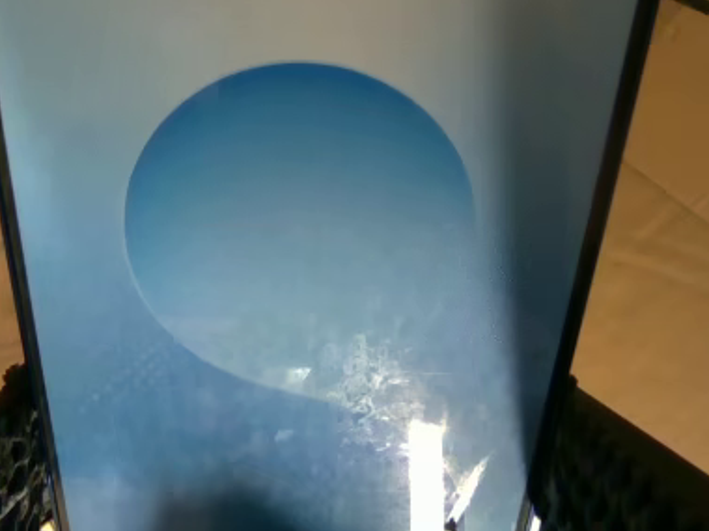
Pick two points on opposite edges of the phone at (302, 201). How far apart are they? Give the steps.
Real size ≈ 7.9 cm
Edges: (0, 201), (609, 201)
Apparent size = 609 - 0 = 609 px
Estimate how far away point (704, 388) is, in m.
0.729
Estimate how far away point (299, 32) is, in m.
0.070
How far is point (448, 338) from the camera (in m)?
0.085
